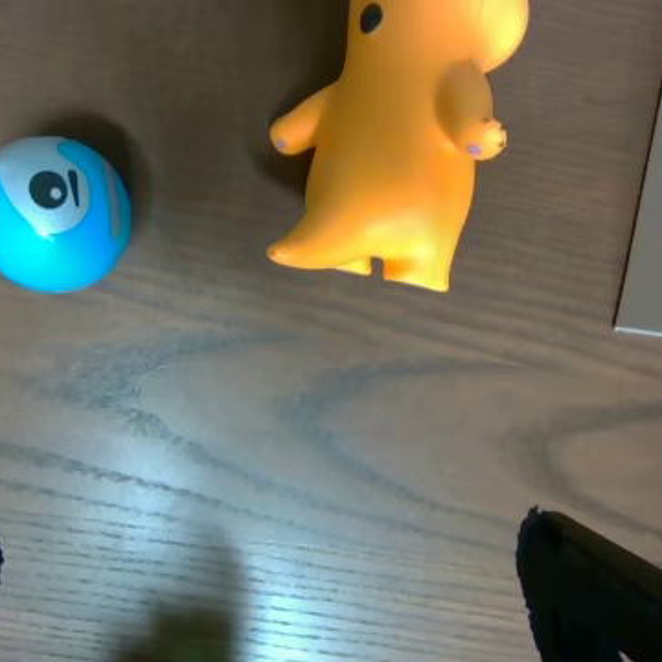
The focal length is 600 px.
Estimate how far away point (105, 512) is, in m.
0.275
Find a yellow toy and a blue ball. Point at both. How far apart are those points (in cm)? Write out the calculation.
Yellow toy: at (401, 127), depth ≈ 20.5 cm
Blue ball: at (50, 201), depth ≈ 20.4 cm
Gap in the image plane ≈ 12.3 cm
Depth gap = 20.5 - 20.4 = 0.1 cm
Distance = √(gap in the image plane² + depth gap²) = √(12.3² + 0.1²) = 12.3 cm
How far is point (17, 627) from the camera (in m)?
0.279
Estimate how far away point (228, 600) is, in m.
0.283
